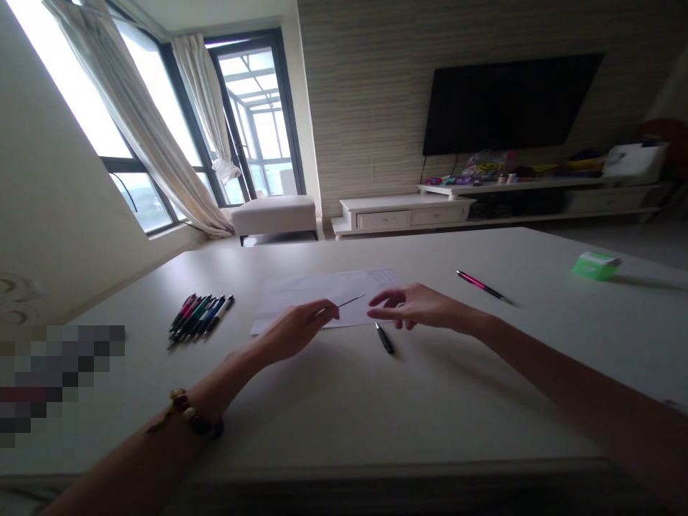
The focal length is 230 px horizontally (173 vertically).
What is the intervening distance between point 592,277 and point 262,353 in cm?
63.2

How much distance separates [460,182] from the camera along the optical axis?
1901 millimetres

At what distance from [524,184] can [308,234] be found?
173.0 cm

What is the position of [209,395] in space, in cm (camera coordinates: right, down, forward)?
(-13.6, 18.5, 21.8)

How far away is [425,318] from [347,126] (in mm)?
2126

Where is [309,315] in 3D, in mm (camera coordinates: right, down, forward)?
(-47, 99, 294)

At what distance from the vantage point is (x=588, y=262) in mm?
505

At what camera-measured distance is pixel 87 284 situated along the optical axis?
37.60 inches

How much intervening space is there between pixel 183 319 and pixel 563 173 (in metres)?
2.951

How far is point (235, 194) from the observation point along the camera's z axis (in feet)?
11.804

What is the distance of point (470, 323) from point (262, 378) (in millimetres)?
249

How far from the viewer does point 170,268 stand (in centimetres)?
199.5

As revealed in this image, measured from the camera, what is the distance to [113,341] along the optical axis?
0.340 m

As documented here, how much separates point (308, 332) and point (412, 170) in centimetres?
219.3

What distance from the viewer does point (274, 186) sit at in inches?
202.03

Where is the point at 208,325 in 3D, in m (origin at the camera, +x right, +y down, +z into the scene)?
(-0.234, 0.154, 0.367)

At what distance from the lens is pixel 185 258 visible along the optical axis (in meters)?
2.068

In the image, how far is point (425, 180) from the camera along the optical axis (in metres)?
2.128
